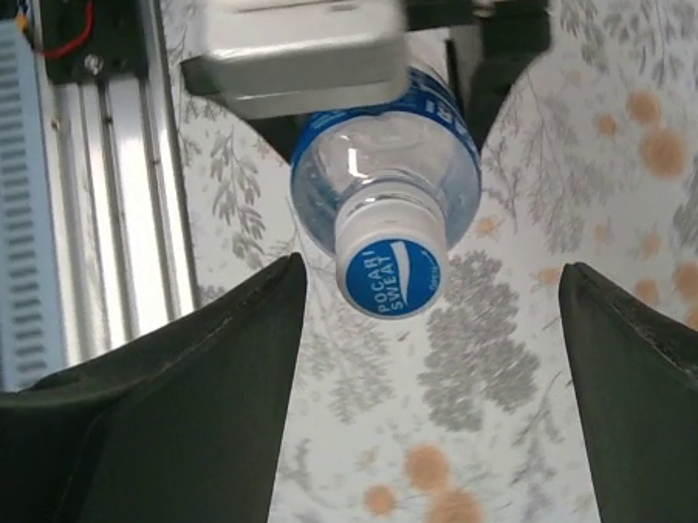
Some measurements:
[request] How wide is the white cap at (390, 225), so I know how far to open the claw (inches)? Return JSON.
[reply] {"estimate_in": 1.1}
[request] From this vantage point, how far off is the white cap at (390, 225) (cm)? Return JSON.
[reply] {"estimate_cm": 15.4}
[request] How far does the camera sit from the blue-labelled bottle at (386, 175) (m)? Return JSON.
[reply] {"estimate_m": 0.176}
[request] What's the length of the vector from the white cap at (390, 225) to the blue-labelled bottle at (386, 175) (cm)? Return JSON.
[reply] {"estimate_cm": 2.6}
